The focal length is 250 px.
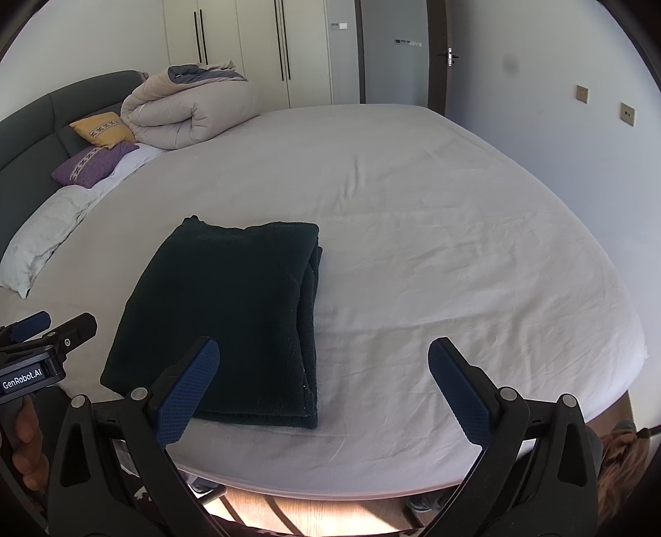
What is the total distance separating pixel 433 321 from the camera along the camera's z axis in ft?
0.688

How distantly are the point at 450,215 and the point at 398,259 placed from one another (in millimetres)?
135

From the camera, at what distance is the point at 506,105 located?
3.792ft

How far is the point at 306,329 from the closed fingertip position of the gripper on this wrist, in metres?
0.078

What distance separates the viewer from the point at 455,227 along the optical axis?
1.015ft

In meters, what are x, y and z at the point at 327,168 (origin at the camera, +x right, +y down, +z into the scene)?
(0.007, -0.206, 0.481)

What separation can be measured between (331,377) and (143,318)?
196mm

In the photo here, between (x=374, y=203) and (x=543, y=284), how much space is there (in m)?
0.264

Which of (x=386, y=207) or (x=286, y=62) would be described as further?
(x=286, y=62)

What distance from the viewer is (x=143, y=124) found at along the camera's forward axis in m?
0.945

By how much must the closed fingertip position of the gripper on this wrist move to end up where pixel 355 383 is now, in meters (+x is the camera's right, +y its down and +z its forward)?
(0.022, 0.047, 0.050)

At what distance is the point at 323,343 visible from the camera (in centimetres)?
20.8

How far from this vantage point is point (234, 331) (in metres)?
0.203

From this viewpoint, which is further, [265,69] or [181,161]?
[265,69]

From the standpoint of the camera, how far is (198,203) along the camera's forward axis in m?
0.428

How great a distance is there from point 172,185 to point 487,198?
0.684 meters

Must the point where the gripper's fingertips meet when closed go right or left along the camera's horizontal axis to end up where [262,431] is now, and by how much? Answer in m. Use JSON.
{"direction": "left", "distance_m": 0.045}

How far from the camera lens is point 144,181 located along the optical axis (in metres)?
0.620

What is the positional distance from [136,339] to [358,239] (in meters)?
0.269

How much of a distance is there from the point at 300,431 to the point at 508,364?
0.180 metres

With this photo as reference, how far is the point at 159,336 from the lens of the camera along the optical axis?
0.200 meters

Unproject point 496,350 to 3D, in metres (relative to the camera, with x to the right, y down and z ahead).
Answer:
(0.151, 0.069, 0.181)

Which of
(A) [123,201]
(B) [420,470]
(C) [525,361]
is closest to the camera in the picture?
(B) [420,470]

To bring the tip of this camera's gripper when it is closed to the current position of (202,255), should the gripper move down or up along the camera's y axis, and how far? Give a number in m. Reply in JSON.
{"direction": "up", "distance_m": 0.056}

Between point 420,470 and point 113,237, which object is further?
point 113,237

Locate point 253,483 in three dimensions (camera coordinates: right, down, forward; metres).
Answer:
(-0.047, 0.141, 0.125)

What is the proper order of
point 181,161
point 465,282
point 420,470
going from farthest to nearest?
1. point 181,161
2. point 465,282
3. point 420,470
